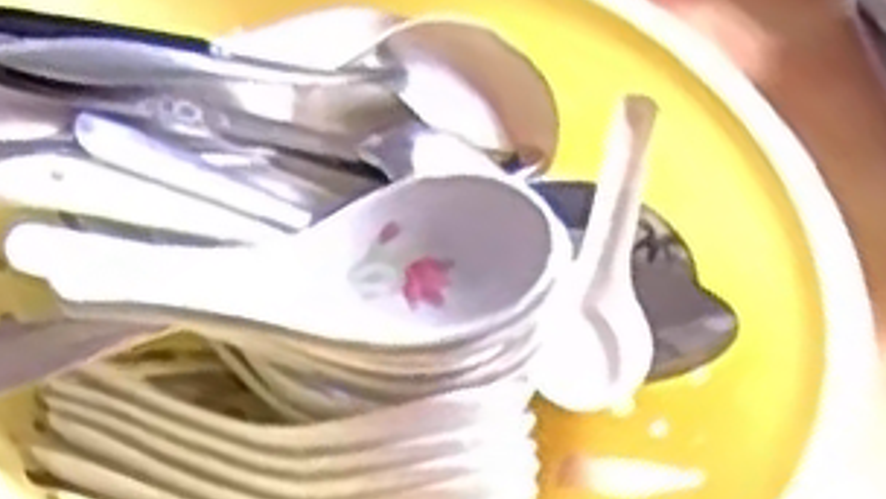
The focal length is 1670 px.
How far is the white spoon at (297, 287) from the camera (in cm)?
41.6
